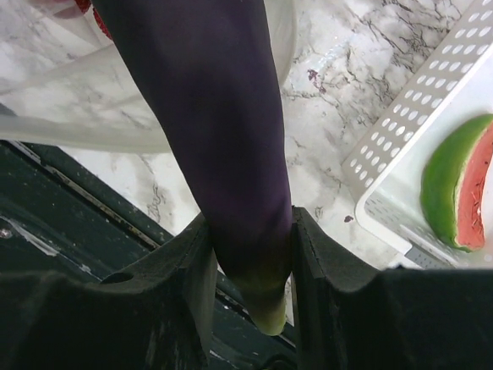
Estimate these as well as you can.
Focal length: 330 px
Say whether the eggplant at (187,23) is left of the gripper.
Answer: Yep
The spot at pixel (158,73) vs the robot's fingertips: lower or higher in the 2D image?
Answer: Higher.
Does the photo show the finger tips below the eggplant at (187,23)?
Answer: Yep.
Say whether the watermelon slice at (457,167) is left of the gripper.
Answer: Nope
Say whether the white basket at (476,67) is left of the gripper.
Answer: Nope
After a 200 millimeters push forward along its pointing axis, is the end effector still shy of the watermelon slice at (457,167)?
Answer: Nope
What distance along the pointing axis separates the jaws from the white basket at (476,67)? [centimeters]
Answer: 10.6 centimeters.
